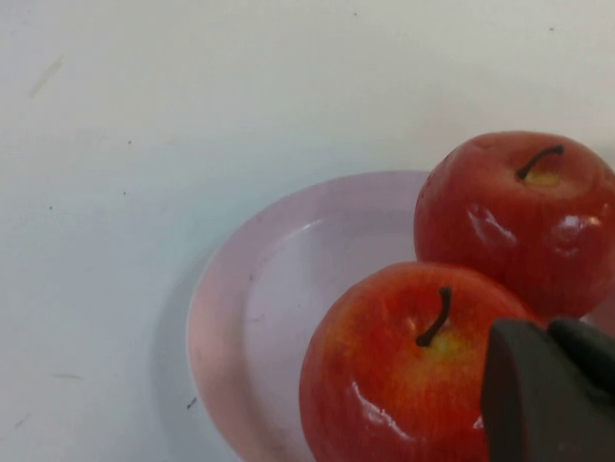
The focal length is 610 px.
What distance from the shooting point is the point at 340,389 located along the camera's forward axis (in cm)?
17.4

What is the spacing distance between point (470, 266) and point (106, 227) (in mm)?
210

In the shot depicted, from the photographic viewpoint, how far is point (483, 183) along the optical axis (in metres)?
0.23

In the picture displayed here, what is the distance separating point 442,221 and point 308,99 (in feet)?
0.71

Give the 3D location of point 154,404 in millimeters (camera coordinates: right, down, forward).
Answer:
(-65, 73, 259)

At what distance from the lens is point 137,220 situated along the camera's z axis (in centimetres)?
34.7

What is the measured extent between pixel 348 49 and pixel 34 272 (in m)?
0.28

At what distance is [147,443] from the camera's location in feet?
0.81

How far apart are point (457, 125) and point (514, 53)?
101 mm

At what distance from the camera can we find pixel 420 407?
0.543 feet

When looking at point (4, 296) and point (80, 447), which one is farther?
point (4, 296)

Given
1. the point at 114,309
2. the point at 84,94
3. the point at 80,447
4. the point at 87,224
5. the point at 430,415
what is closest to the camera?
the point at 430,415

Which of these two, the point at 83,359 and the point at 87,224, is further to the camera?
the point at 87,224

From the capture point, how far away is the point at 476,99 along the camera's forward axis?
407 millimetres

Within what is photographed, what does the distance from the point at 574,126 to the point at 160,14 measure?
0.36m

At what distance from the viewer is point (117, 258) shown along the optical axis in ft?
1.07

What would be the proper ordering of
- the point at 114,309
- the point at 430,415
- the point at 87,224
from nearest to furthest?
the point at 430,415, the point at 114,309, the point at 87,224

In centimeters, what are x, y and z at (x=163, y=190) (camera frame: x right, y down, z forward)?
(-8.6, -2.4, 36.4)

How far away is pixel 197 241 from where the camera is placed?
0.33 m

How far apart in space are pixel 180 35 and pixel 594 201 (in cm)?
39.0

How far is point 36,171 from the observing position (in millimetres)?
389

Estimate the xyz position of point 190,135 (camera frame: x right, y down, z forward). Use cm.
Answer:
(-7.7, -6.3, 40.3)

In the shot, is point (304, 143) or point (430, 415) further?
point (304, 143)
